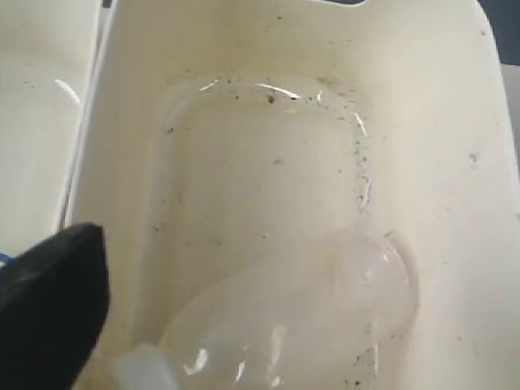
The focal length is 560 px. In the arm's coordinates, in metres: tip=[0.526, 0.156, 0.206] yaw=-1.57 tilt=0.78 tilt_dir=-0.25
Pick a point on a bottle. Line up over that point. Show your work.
Bottle: pixel (263, 335)
Going straight down, the gripper lands at: (230, 316)
Gap right in the image ≈ 0.020 m
Gap up in the image ≈ -0.010 m
Image right, in the arm's axes = (cos(yaw), sin(yaw)) = (cos(-1.57), sin(-1.57)) = (0.001, -1.000)
Image up, in the arm's axes = (-sin(yaw), cos(yaw)) = (1.000, 0.001)
Move = gap right × image right + gap up × image up = 0.020 × (0.001, -1.000) + (-0.010) × (1.000, 0.001) = (-0.010, -0.020) m
Goal = tip + move = (0.526, 0.156) + (-0.010, -0.020) = (0.516, 0.136) m
Length of the move = √((-0.010)² + (-0.020)²) = 0.022 m
Lined up already (within 0.02 m)? 0.022 ≥ 0.02, so no
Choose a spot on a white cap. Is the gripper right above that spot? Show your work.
White cap: pixel (144, 375)
Going straight down, the gripper lands at: (230, 316)
Gap right in the image ≈ -0.041 m
Gap up in the image ≈ -0.029 m
Image right, in the arm's axes = (cos(yaw), sin(yaw)) = (cos(-1.57), sin(-1.57)) = (0.001, -1.000)
Image up, in the arm's axes = (-sin(yaw), cos(yaw)) = (1.000, 0.001)
Move = gap right × image right + gap up × image up = -0.041 × (0.001, -1.000) + (-0.029) × (1.000, 0.001) = (-0.029, 0.041) m
Goal = tip + move = (0.526, 0.156) + (-0.029, 0.041) = (0.497, 0.197) m
Length of the move = √((-0.029)² + 0.041²) = 0.050 m
Lined up (within 0.02 m)? 0.050 ≥ 0.02, so no
